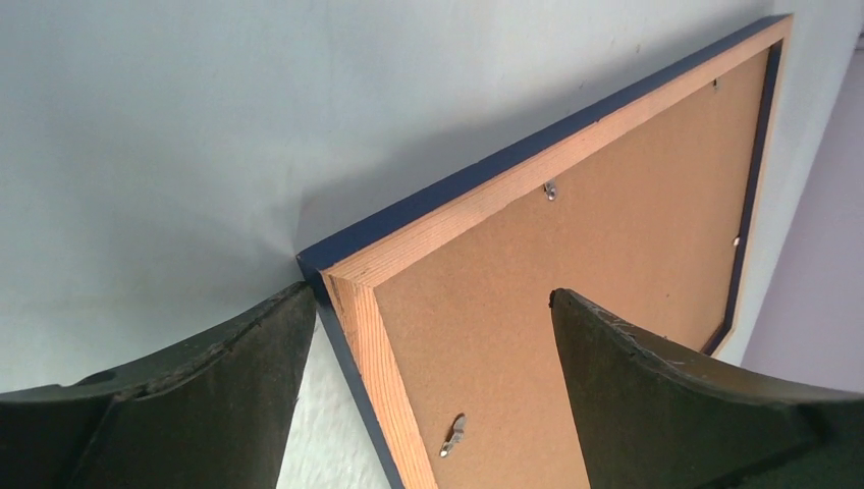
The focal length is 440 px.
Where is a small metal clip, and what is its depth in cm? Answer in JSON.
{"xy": [457, 432], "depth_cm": 21.3}
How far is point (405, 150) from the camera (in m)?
0.16
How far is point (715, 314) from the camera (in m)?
0.47
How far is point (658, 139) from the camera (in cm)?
27.3
